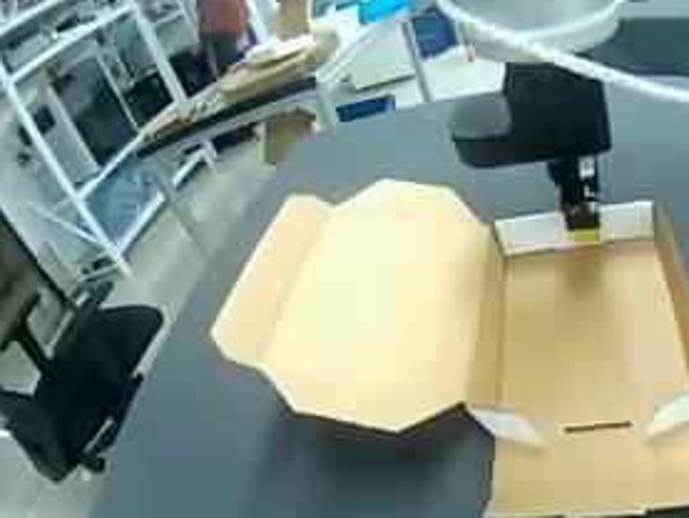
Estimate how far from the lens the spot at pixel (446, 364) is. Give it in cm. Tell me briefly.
Along the camera's viewing axis, the spot at pixel (446, 364) is 32.7 cm out.

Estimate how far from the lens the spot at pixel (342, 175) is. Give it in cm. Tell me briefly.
Along the camera's viewing axis, the spot at pixel (342, 175) is 76.3 cm out.

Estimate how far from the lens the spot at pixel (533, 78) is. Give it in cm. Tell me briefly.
Along the camera's viewing axis, the spot at pixel (533, 78) is 31.3 cm out.

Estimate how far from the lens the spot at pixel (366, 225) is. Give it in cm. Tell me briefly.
Along the camera's viewing axis, the spot at pixel (366, 225) is 42.5 cm out.

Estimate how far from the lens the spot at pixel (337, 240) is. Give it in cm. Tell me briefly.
Along the camera's viewing axis, the spot at pixel (337, 240) is 41.5 cm out.

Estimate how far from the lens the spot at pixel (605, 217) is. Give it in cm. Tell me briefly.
Along the camera's viewing axis, the spot at pixel (605, 217) is 41.9 cm out.

